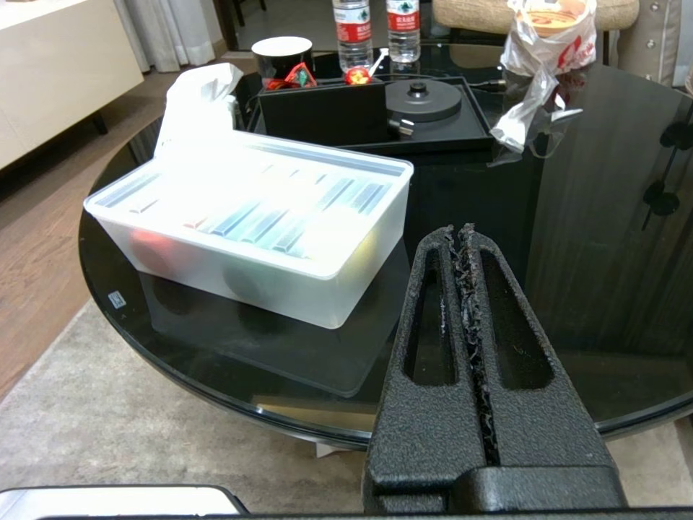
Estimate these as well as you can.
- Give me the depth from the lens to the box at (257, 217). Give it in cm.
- 43.2 cm
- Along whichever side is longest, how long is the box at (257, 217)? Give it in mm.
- 285 mm
